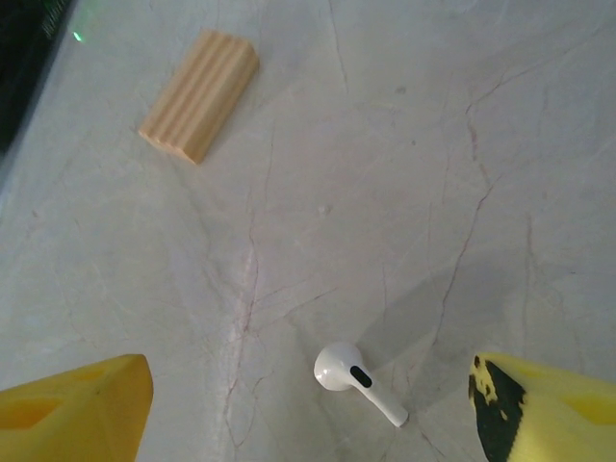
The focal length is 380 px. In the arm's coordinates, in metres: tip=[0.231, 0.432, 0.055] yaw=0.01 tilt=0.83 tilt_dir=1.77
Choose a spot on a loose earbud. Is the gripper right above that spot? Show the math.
Loose earbud: at (348, 370)
Spot straight below the gripper: (329, 373)
Gap right in the image: about 0.007 m
Gap up in the image: about 0.001 m
Image right, in the arm's axes = (cos(yaw), sin(yaw)) = (cos(0.01), sin(0.01)) = (1.000, 0.010)
Image up, in the arm's axes = (-sin(yaw), cos(yaw)) = (-0.010, 1.000)
Move = gap right * image right + gap up * image up = 0.007 * (1.000, 0.010) + 0.001 * (-0.010, 1.000) = (0.007, 0.001) m
Goal = tip + move = (0.231, 0.432) + (0.007, 0.001) = (0.238, 0.433) m
Distance to move = sqrt(0.007^2 + 0.001^2) = 0.007 m
Lined up (within 0.02 m)? 0.007 < 0.02, so yes
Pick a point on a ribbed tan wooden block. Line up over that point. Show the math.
Ribbed tan wooden block: at (200, 93)
Spot straight below the gripper: (329, 373)
Gap right in the image: about -0.054 m
Gap up in the image: about 0.119 m
Image right, in the arm's axes = (cos(yaw), sin(yaw)) = (cos(0.01), sin(0.01)) = (1.000, 0.010)
Image up, in the arm's axes = (-sin(yaw), cos(yaw)) = (-0.010, 1.000)
Move = gap right * image right + gap up * image up = -0.054 * (1.000, 0.010) + 0.119 * (-0.010, 1.000) = (-0.055, 0.118) m
Goal = tip + move = (0.231, 0.432) + (-0.055, 0.118) = (0.176, 0.550) m
Distance to move = sqrt((-0.055)^2 + 0.118^2) = 0.130 m
Lined up to begin with (within 0.02 m)? 0.130 >= 0.02, so no
